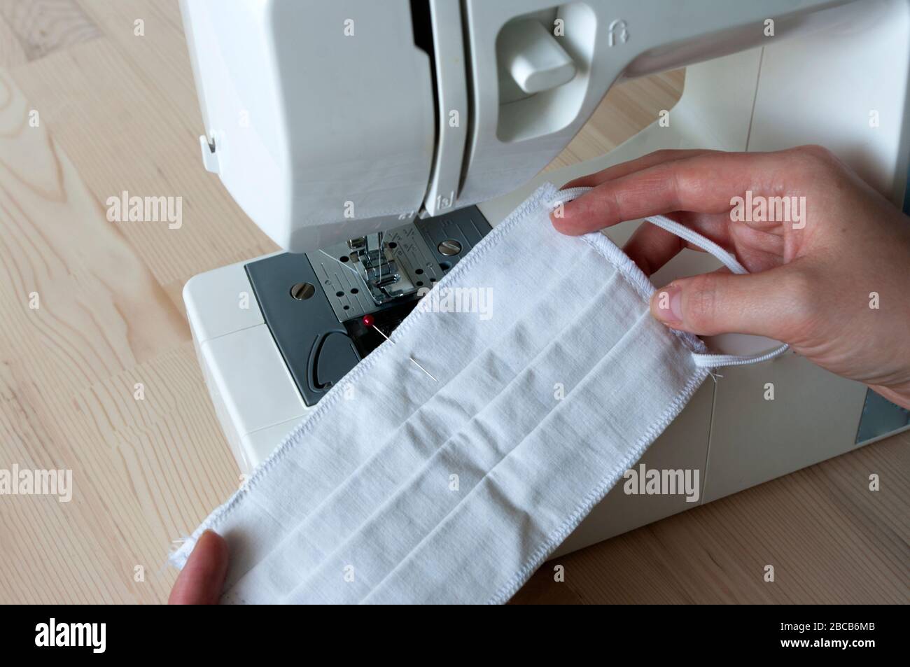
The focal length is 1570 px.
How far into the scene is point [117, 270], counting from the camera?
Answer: The depth is 79.6 cm.
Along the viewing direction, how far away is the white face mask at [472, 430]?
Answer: Roughly 59.5 cm.
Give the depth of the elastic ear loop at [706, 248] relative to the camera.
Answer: Its depth is about 62.5 cm.
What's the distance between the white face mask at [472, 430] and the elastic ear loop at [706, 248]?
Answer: Looks like 12.1 cm.
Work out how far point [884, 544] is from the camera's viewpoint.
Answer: About 67.1 cm.
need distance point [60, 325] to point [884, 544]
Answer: Roughly 40.0 cm.
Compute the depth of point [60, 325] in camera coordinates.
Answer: 77.0 cm.
